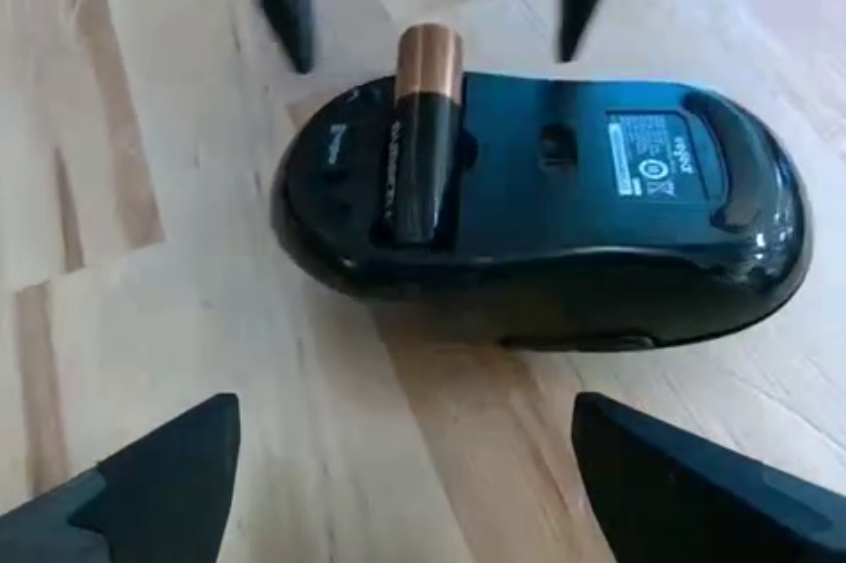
- Check the length of the dark computer mouse. I need it in inches. No need to be exact.
- Around 4 inches
- Can you estimate how wide the dark computer mouse actually is, in inches? No need to be exact.
- Around 2 inches
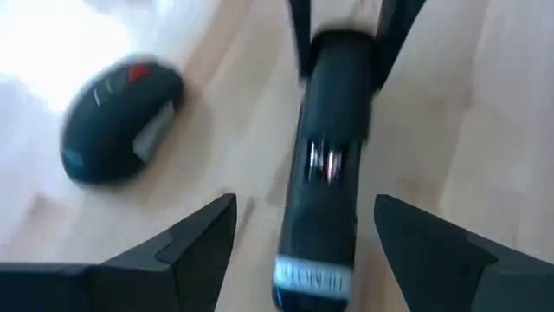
- Check the length of the black mouse. I need it in inches. No need to be exact.
- Around 4 inches
